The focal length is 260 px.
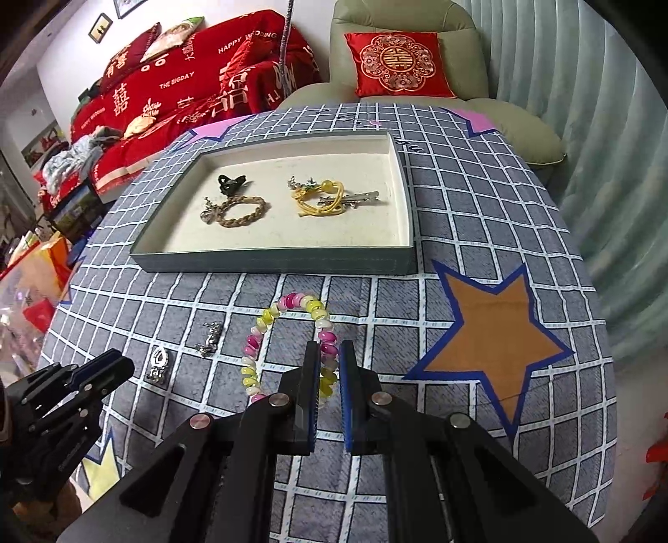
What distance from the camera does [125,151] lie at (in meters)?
1.002

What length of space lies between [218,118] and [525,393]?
3.888 ft

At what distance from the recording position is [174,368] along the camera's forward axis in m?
0.185

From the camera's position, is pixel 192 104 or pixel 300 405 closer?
pixel 300 405

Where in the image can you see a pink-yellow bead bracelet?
(259, 334)

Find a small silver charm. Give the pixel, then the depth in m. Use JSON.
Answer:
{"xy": [209, 339], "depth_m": 0.194}

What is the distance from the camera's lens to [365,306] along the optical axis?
0.197 metres

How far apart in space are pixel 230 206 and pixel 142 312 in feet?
0.528

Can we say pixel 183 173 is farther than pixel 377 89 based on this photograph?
No

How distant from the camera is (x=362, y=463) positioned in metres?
0.135

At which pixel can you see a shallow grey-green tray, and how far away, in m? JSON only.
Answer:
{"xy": [275, 262], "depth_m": 0.209}

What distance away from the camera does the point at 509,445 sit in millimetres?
121

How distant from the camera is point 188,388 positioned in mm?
175

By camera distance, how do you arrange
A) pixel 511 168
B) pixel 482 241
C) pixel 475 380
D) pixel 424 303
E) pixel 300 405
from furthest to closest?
pixel 511 168
pixel 482 241
pixel 424 303
pixel 475 380
pixel 300 405

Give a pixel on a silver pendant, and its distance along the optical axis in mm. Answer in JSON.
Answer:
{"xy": [157, 363], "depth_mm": 189}

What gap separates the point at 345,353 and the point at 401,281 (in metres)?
0.119

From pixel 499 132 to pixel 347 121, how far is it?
0.307 meters

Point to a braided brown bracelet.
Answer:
(244,213)

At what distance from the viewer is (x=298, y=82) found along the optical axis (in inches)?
39.22

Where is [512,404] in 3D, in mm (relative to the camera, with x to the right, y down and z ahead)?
(137, 88, 138)

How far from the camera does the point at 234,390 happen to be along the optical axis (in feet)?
0.564

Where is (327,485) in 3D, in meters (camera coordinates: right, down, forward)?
(0.000, 0.129, 0.130)
